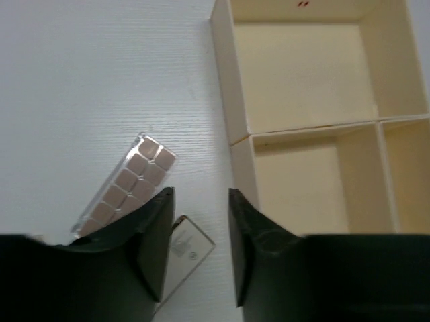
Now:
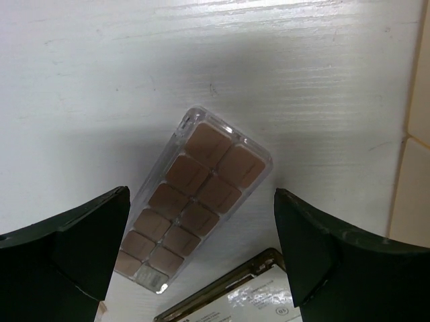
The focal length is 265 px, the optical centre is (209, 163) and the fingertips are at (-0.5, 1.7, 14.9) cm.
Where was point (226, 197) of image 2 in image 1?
[157, 175]
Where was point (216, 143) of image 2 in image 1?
[152, 147]
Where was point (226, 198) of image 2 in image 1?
[157, 176]
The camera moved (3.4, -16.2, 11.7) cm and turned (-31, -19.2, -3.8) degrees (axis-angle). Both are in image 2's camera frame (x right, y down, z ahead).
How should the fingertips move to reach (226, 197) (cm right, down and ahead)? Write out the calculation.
Same point in image 1: (157, 175)
Lens distortion: small
With the camera's turn undone = (157, 175) rotated by (31, 19.2, 3.8) degrees = (253, 18)
Parallax in y = 18 - 197 = -179 px
Pixels from centre = 18 - 163 = -145 px
Depth = (focal length * move down - pixels from centre * move ahead) / parallax = (265 * (-16.2) - (-145) * 11.7) / (-179) = (-4293 - (-1696.5)) / (-179) = -2596.5 / (-179) = 14.5 cm
Right of the camera = (x - centre x) * depth / focal length = (226 - 209) * 14.5 / 265 = 0.9 cm
Down from the camera = (y - centre y) * depth / focal length = (197 - 163) * 14.5 / 265 = 1.9 cm
Offset = (right, down, depth) - fingertips = (0.9, 1.9, 14.5) - (-0.5, 1.7, 14.9) = (1.4, 0.2, -0.4) cm
Between the fingers? yes
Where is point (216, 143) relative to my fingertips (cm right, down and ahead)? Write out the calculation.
Same point in image 1: (152, 147)
Lens distortion: small
With the camera's turn undone = (152, 147) rotated by (31, 19.2, 3.8) degrees = (249, -20)
Parallax in y = -20 - 143 = -163 px
Pixels from centre = -20 - 163 = -183 px
Depth = (focal length * move down - pixels from centre * move ahead) / parallax = (265 * (-16.2) - (-183) * 11.7) / (-163) = (-4293 - (-2141.1)) / (-163) = -2151.9 / (-163) = 13.2 cm
Right of the camera = (x - centre x) * depth / focal length = (216 - 209) * 13.2 / 265 = 0.3 cm
Down from the camera = (y - centre y) * depth / focal length = (143 - 163) * 13.2 / 265 = -1.0 cm
Offset = (right, down, depth) - fingertips = (0.3, -1.0, 13.2) - (-0.5, 1.7, 14.9) = (0.8, -2.7, -1.7) cm
Between the fingers? no
